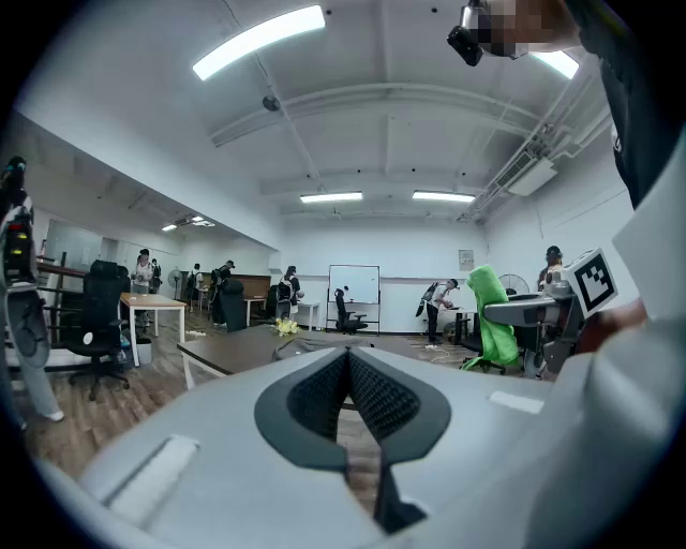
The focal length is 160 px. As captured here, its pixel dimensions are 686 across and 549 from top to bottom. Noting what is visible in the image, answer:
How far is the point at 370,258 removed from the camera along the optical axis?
3.904 m

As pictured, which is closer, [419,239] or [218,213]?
[218,213]

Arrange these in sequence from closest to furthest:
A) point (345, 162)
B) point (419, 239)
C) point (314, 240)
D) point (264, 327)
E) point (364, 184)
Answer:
1. point (264, 327)
2. point (345, 162)
3. point (364, 184)
4. point (419, 239)
5. point (314, 240)

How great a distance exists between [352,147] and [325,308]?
353.0cm

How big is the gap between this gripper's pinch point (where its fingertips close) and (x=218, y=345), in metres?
0.941

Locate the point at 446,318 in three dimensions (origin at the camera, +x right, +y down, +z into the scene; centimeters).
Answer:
(243.1, 118.1, 337.3)

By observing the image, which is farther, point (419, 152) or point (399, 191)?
point (399, 191)

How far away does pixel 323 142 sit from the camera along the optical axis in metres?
2.161

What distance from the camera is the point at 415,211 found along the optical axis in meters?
3.468

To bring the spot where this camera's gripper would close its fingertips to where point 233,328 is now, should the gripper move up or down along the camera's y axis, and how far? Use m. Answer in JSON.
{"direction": "down", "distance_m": 0.566}

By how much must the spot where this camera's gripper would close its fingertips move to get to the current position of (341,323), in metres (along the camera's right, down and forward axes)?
(-0.058, 0.954, 2.810)

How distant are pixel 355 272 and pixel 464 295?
2717mm

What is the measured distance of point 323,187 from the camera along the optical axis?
9.918ft

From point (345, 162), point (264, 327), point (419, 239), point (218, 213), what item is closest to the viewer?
point (264, 327)

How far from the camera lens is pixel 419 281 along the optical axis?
3.670m

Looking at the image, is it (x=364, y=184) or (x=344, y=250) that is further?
(x=344, y=250)

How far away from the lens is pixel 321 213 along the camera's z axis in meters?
3.876

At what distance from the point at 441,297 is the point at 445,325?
3.041 feet

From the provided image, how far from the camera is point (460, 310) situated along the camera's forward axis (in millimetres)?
2788

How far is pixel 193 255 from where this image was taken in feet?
16.279

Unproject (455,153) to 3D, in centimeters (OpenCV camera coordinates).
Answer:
(186.7, -195.0, 204.9)

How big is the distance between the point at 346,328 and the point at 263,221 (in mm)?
2945

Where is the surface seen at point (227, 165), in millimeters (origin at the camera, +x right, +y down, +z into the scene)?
(-2053, -1836, 2190)

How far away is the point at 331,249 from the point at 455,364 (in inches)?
138.26

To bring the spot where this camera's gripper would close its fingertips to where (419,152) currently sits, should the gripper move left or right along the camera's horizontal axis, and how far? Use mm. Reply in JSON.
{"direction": "right", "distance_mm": 1256}

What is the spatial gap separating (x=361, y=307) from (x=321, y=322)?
1.143m

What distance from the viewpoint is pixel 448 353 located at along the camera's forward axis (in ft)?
7.577
